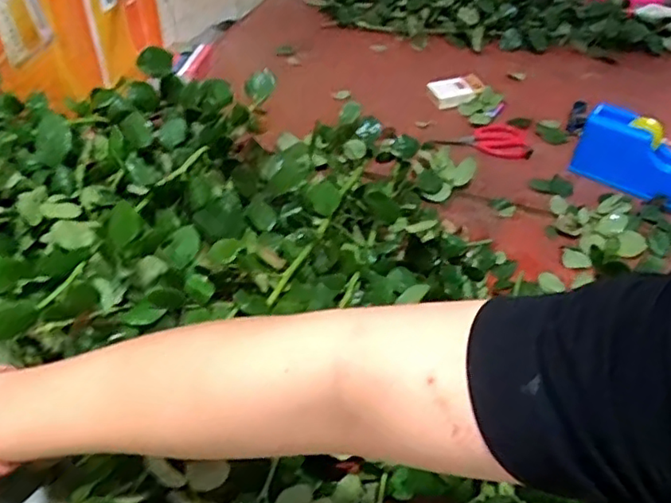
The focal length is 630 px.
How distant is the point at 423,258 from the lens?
2.459 feet

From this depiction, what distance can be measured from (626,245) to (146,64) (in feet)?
2.26

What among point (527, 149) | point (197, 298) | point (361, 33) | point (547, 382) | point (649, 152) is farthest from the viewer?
point (361, 33)

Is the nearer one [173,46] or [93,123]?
[93,123]

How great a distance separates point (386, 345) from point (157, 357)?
123 mm

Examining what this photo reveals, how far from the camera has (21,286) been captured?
56.3 cm

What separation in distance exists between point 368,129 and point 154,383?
0.52 m

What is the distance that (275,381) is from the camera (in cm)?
29.5

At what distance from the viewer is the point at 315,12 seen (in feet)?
4.90

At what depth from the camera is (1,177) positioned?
0.60 meters

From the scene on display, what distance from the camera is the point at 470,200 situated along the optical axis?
0.95 m

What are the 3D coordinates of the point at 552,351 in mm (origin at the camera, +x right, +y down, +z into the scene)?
(85, 39, 242)

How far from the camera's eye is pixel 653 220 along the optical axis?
893 millimetres

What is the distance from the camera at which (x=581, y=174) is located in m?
1.00

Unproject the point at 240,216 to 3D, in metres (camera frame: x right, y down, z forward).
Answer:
(-0.112, -0.042, 0.747)

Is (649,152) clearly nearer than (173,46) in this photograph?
Yes

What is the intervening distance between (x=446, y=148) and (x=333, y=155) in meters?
0.26

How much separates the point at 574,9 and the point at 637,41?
0.17m

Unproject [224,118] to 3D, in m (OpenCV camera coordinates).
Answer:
(-0.131, -0.158, 0.747)

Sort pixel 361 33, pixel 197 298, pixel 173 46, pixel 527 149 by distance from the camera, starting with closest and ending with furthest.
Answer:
pixel 197 298
pixel 527 149
pixel 173 46
pixel 361 33

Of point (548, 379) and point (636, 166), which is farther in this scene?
point (636, 166)

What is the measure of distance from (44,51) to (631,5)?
134.6cm

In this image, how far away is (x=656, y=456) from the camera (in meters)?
0.22
